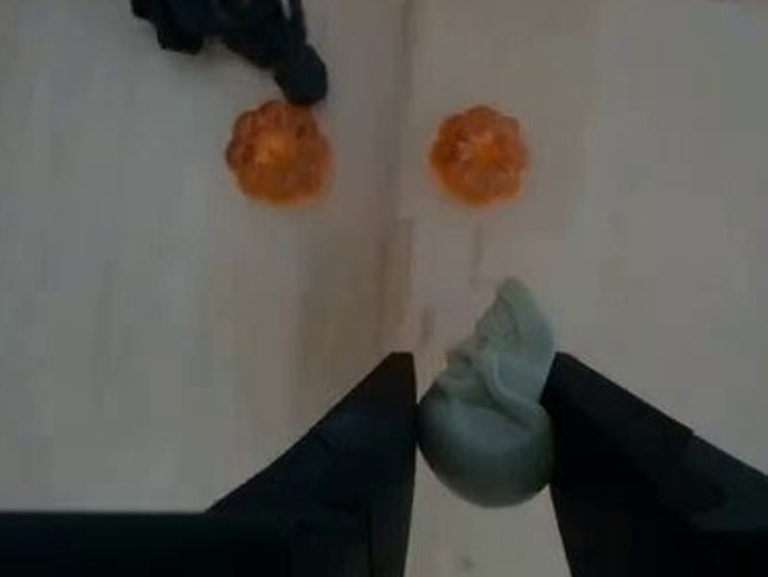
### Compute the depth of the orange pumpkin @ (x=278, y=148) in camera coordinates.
14.8 cm

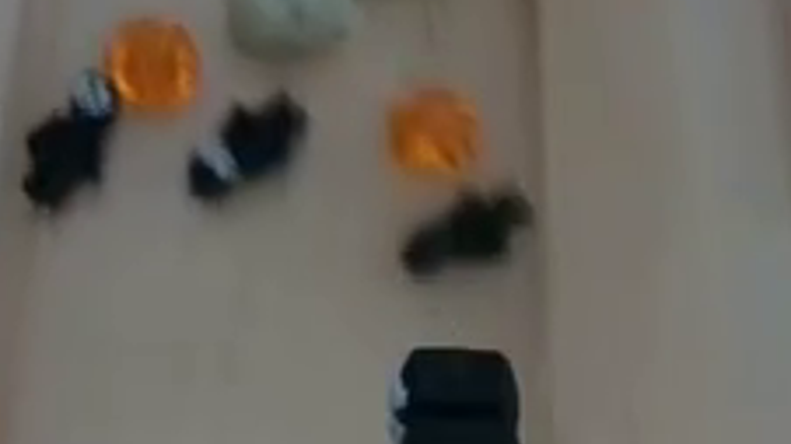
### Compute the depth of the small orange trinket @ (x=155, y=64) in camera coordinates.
28.5 cm

